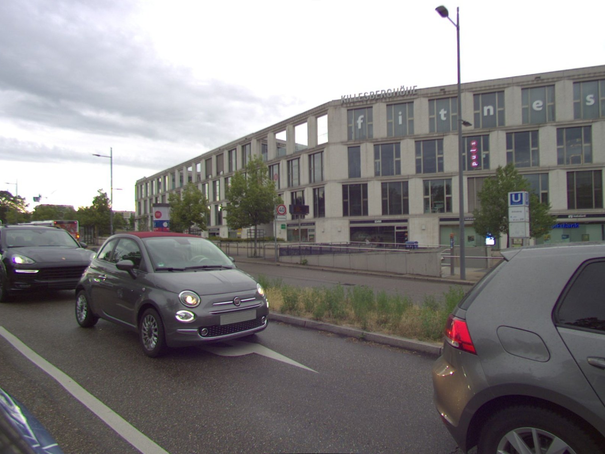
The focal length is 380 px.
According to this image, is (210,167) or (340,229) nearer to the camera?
(340,229)

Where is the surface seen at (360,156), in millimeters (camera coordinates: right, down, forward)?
(6220, -7285, 39656)

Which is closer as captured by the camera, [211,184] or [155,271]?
[155,271]

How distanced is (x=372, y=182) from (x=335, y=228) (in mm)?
6043

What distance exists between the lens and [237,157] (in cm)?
5669

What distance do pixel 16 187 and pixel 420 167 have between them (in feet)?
228

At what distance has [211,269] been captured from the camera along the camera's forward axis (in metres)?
5.05

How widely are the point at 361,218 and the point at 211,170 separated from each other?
3419cm

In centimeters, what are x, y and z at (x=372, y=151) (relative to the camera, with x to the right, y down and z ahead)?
(737, -772, 3924)

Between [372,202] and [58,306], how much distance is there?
111 ft

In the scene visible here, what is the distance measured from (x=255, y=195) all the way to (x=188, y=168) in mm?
51351

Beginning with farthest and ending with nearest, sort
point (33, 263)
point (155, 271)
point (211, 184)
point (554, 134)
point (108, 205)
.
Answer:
point (211, 184), point (108, 205), point (554, 134), point (33, 263), point (155, 271)

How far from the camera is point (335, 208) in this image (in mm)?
40379

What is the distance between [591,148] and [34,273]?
4065 cm

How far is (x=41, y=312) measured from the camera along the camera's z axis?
746 cm

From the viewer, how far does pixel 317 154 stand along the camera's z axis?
43.1m

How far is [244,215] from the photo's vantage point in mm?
24527

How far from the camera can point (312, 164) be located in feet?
142

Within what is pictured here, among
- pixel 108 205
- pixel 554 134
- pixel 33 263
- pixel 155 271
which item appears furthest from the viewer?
pixel 108 205

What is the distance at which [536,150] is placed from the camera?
37.2m

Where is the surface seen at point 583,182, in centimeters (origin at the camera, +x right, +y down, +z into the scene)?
(2804, -433, 3649)

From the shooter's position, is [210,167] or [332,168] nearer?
[332,168]

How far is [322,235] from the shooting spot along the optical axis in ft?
137
